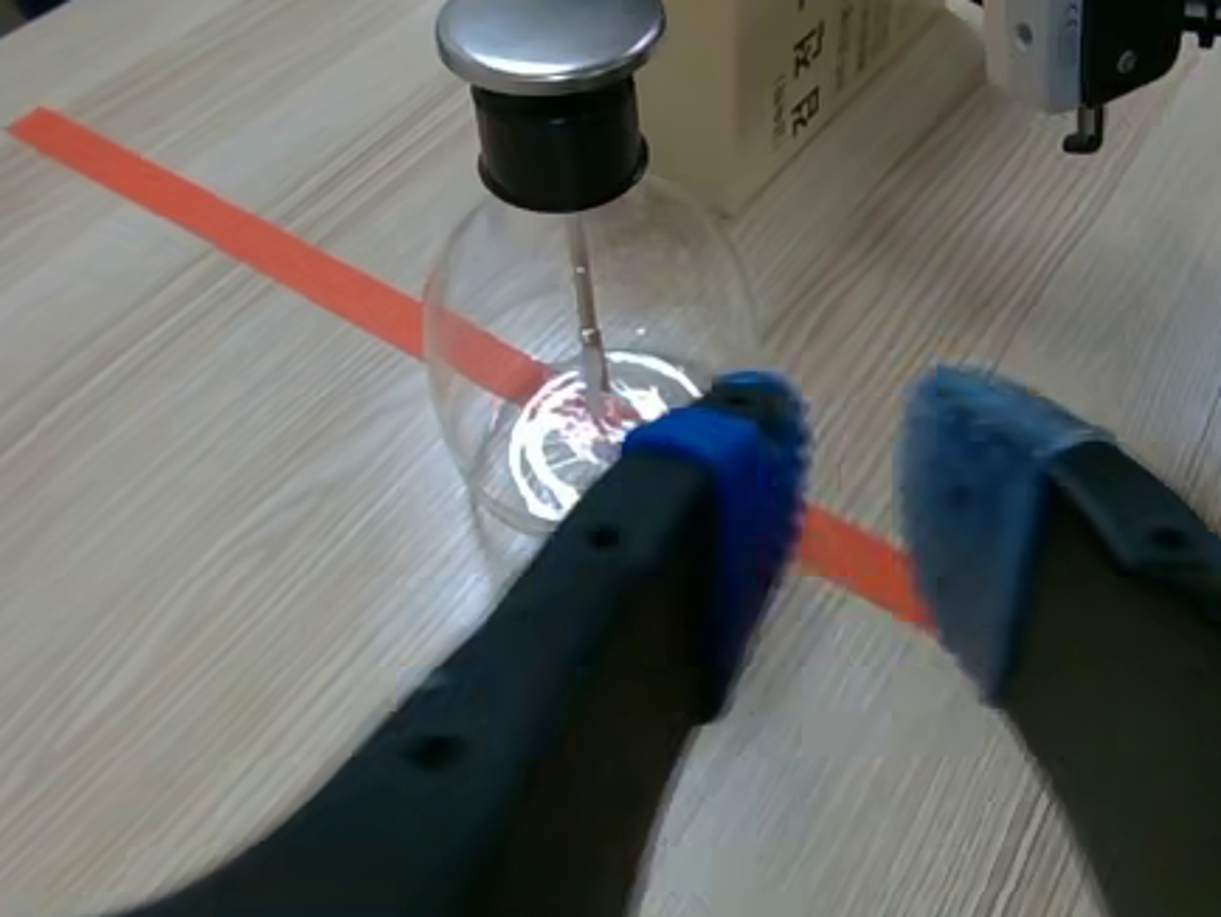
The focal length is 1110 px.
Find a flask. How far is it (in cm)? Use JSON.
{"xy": [583, 293], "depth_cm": 26.9}
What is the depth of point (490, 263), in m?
0.28
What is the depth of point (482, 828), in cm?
6.1
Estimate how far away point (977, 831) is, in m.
0.28
